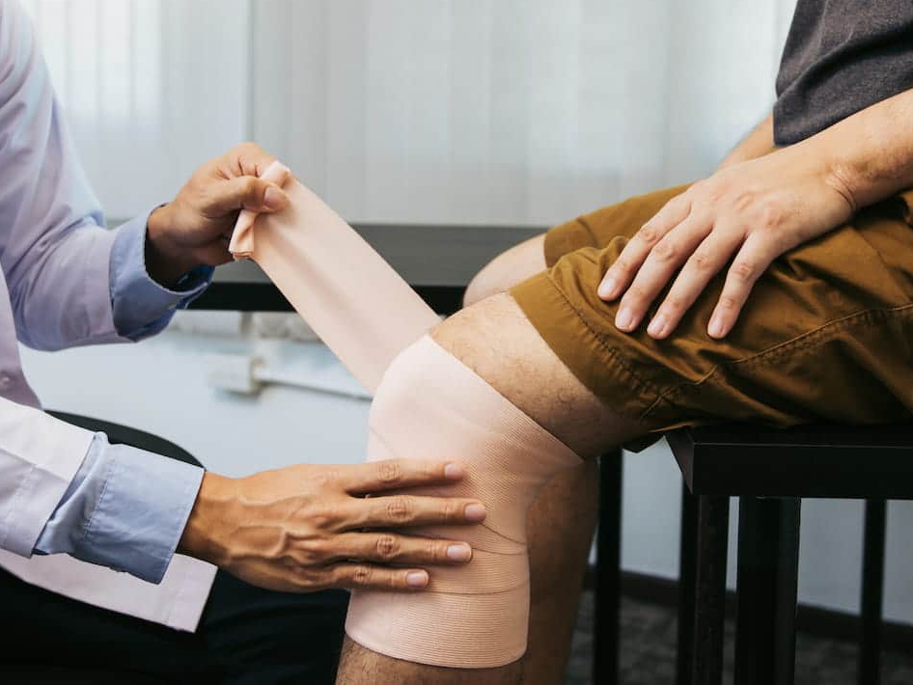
<question>Estimate the true distance between the beige bandage wrap at (416, 428) and the shirt cuff at (123, 509). [meters] Number only.</question>
<answer>0.204</answer>
<question>Say the depth of the spot at (207, 513). [meters] Number only.</question>
<answer>1.174</answer>
<question>How far off is the shirt cuff at (123, 509) from whoever took this picture? [meters] Number only.</question>
<answer>1.157</answer>
